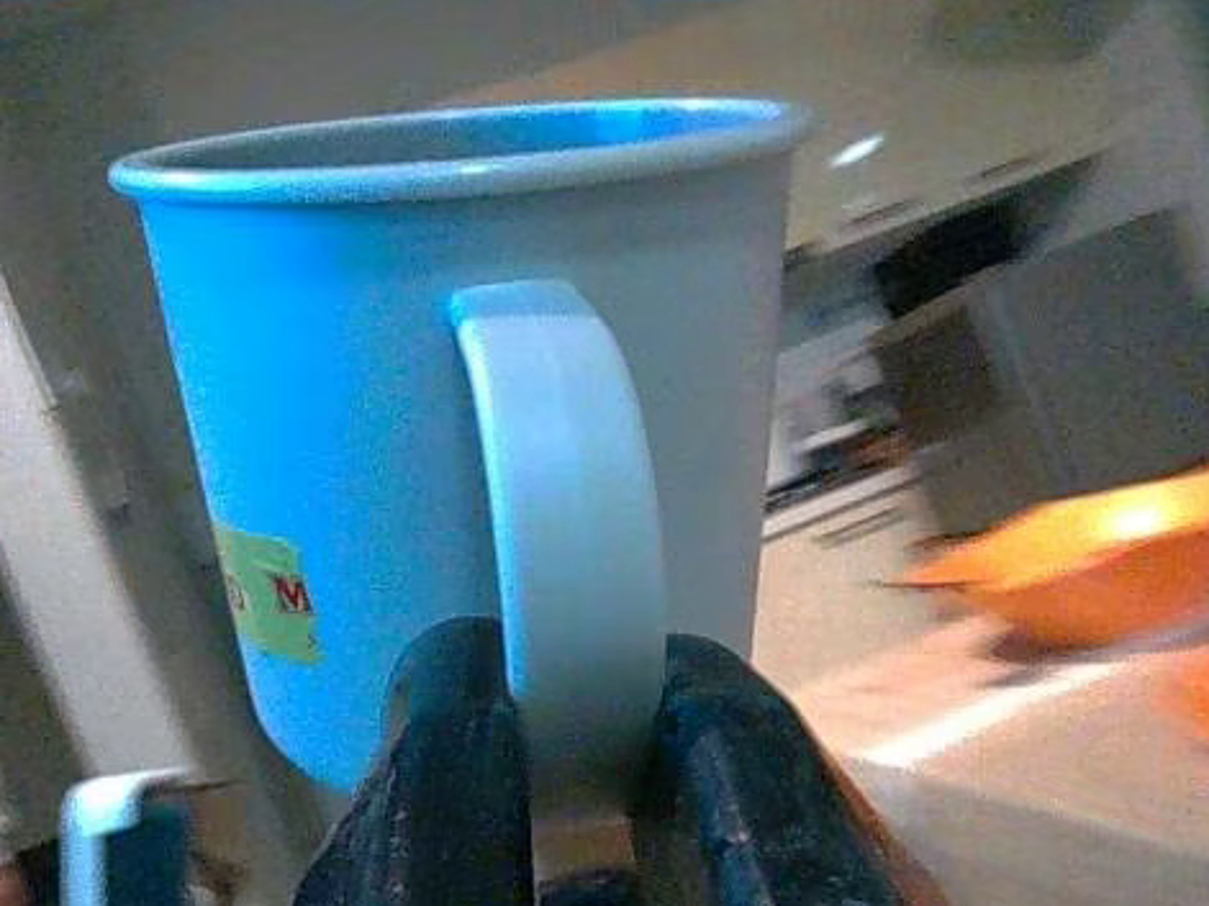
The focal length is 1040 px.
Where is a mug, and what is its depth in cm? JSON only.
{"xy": [473, 337], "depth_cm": 8.9}
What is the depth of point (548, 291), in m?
0.095
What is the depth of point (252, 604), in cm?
13.3
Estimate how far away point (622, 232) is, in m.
0.099
